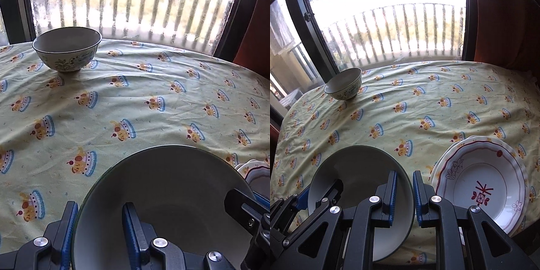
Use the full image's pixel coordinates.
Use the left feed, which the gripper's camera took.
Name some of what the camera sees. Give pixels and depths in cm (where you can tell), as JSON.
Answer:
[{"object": "window", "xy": [127, 1]}, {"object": "yellow tablecloth", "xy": [67, 116], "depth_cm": 26.0}, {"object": "small patterned bowl", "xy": [67, 49]}]

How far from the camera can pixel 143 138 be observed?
0.875 feet

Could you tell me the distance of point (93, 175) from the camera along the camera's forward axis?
0.219 m

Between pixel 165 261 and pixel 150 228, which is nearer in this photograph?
pixel 165 261

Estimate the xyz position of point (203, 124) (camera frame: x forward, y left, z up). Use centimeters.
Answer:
(31.1, -11.9, 2.0)

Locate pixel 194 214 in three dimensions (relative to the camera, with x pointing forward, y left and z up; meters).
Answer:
(0.130, -0.048, -0.059)

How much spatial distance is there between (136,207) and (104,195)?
1.23 inches

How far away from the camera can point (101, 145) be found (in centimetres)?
24.6

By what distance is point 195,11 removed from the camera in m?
1.674

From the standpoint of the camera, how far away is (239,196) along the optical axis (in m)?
0.107

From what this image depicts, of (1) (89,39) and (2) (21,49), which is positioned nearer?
(1) (89,39)

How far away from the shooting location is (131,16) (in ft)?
5.657

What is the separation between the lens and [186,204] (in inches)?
5.20

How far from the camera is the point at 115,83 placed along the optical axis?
0.326 metres

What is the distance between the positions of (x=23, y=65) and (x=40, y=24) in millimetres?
1860

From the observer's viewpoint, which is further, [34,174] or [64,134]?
[64,134]

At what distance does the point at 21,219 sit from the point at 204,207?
0.190 metres

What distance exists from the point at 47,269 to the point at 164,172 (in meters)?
0.096
